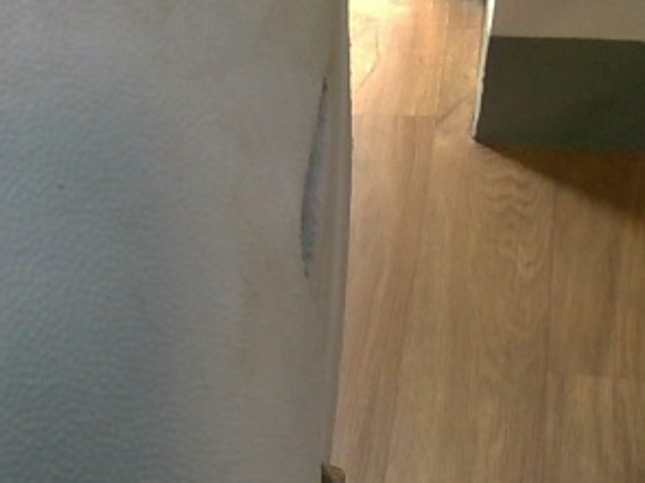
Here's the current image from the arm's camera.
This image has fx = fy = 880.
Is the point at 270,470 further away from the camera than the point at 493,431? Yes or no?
No.
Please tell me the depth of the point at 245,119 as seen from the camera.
0.069 metres.
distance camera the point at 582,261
0.716 metres.
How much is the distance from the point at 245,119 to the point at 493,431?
0.583 metres.
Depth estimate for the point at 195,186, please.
0.064 metres.
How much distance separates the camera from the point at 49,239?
0.058 metres.
